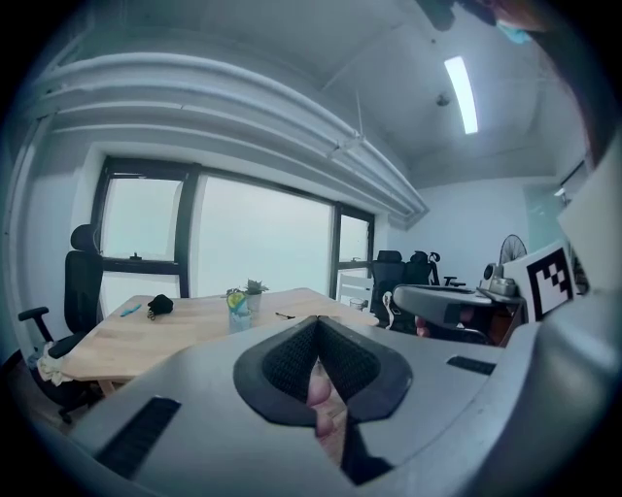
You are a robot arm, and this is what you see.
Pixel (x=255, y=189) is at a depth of 139.2cm.
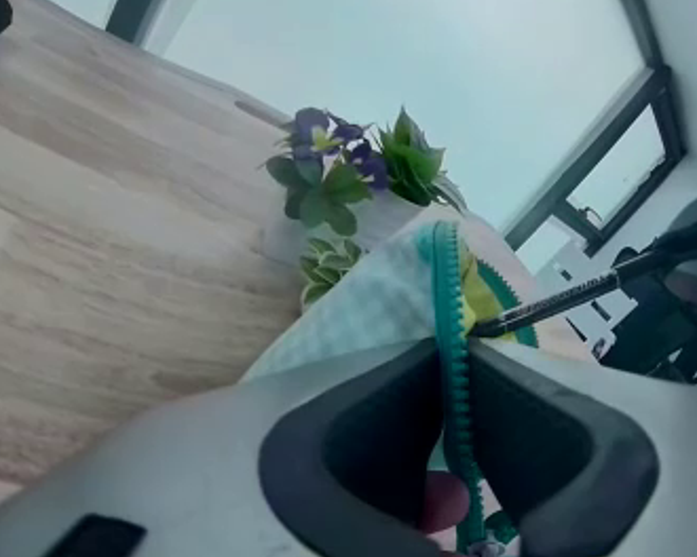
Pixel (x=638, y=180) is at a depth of 138.3cm.
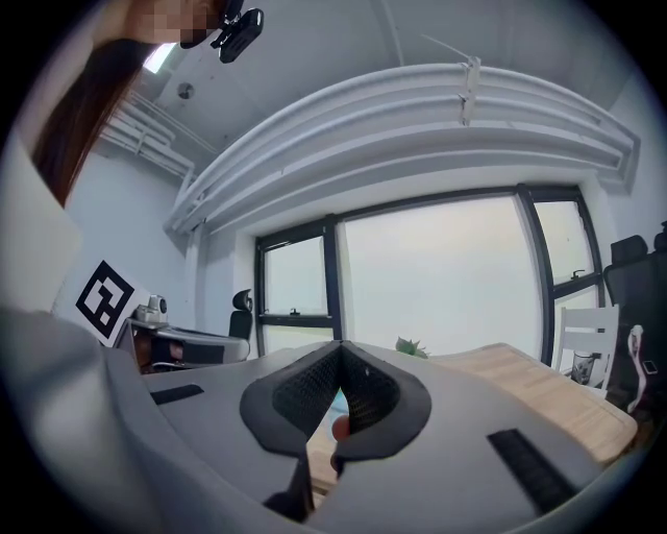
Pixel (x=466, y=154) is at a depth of 74.2cm.
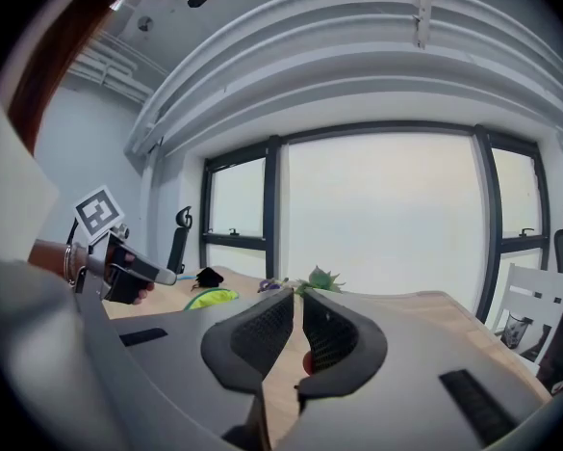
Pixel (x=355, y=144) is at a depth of 89.1cm.
